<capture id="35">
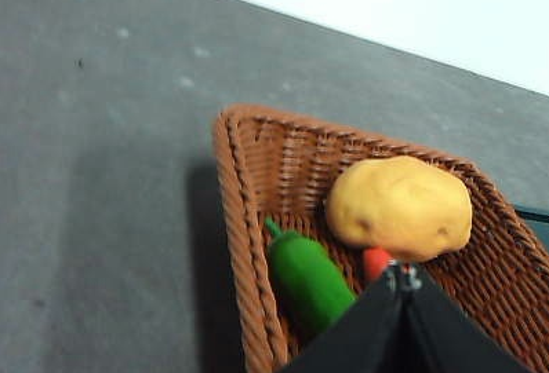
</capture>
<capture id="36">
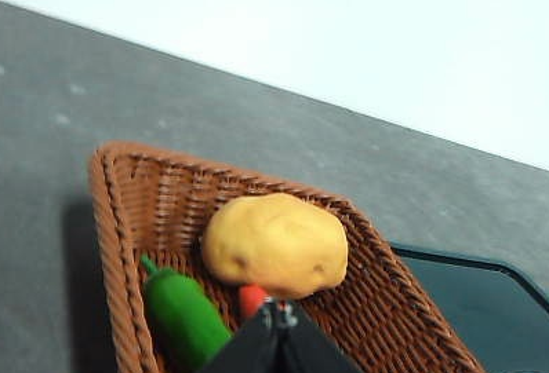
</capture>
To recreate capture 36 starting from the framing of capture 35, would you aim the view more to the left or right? right
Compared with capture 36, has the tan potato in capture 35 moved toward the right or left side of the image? right
